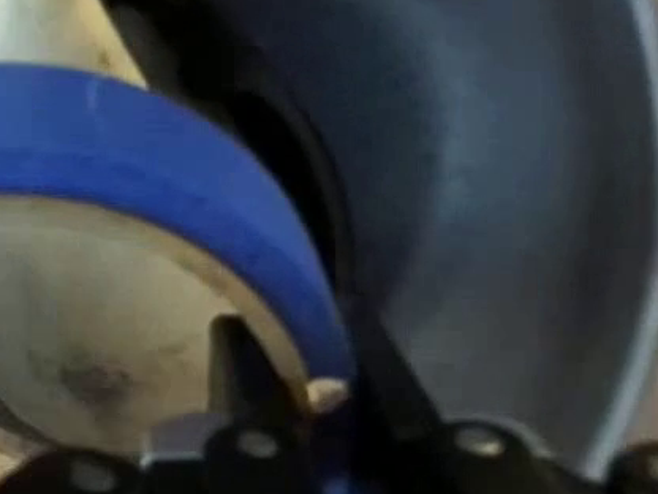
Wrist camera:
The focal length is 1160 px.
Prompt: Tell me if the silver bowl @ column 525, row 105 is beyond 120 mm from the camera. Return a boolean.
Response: true

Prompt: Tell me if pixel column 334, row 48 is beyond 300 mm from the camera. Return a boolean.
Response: false

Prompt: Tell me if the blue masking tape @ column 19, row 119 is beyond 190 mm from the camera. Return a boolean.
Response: false

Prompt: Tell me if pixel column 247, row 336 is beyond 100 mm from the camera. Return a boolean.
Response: true

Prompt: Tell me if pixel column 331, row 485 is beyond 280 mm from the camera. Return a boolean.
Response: false

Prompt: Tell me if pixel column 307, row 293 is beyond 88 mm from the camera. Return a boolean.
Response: true

